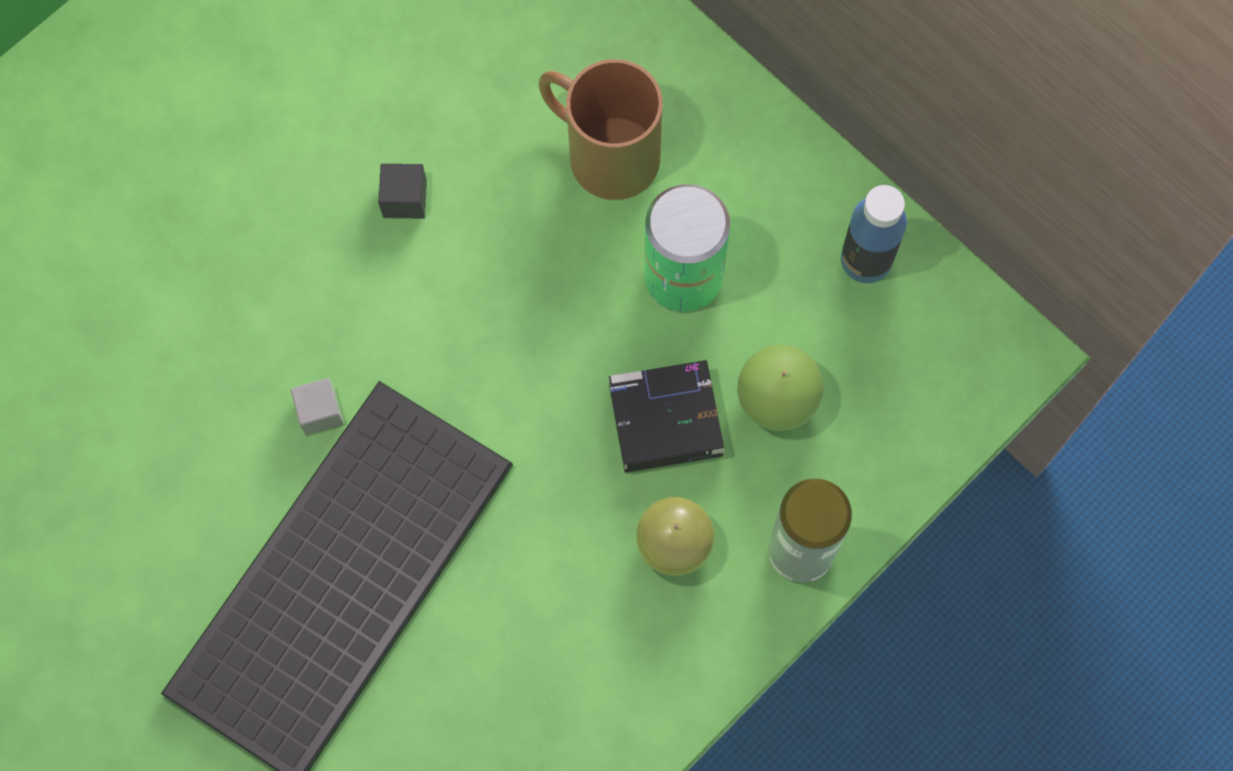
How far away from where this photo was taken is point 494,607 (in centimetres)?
153.9

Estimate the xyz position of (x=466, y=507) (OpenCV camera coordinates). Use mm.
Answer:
(-119, 97, 1546)

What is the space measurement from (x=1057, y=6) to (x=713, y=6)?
62.1 centimetres

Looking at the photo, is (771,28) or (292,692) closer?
(292,692)

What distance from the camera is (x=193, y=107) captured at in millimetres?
1668

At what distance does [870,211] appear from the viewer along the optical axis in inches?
59.29

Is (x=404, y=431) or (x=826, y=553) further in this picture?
(x=404, y=431)

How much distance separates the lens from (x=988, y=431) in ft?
5.181

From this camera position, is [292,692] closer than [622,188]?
Yes

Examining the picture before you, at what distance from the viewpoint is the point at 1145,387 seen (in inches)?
99.44

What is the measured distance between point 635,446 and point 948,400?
0.858ft

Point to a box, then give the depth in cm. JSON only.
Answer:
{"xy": [666, 416], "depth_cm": 155.6}

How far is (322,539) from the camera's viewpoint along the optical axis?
1.539 m

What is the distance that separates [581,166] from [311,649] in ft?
1.467

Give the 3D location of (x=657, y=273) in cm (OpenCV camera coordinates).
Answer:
(3.3, -8.9, 154.5)

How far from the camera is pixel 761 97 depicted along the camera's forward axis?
166.8cm

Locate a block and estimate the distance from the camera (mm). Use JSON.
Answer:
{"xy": [403, 191], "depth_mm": 1606}

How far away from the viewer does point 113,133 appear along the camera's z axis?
1661 mm

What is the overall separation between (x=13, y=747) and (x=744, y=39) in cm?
113.2
